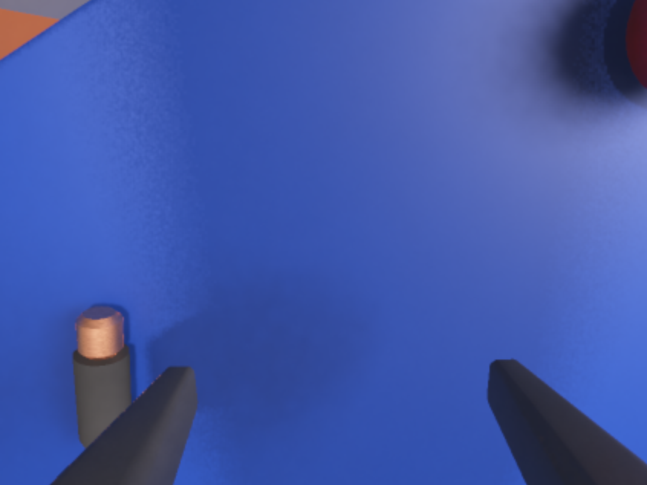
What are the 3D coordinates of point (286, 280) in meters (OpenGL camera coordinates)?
(-0.012, -0.012, -0.177)

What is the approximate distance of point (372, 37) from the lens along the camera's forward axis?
0.509 feet

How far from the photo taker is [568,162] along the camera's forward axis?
16.6cm

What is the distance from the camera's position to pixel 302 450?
197mm

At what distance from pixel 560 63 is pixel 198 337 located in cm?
14.0

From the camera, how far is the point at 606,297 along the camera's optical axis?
0.180 metres

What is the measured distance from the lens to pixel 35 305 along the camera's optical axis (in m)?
0.179

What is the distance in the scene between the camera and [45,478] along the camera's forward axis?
0.200m

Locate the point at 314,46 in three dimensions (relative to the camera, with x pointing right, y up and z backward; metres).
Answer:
(-0.003, 0.055, -0.156)

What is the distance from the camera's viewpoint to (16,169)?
16.5 centimetres

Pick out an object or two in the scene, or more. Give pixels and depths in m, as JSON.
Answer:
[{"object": "plug", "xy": [100, 371], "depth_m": 0.168}]

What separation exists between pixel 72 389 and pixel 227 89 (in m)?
0.116

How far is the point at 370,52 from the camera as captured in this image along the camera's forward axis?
0.156 metres

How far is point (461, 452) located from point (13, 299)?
0.536ft

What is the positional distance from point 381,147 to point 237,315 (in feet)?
0.235
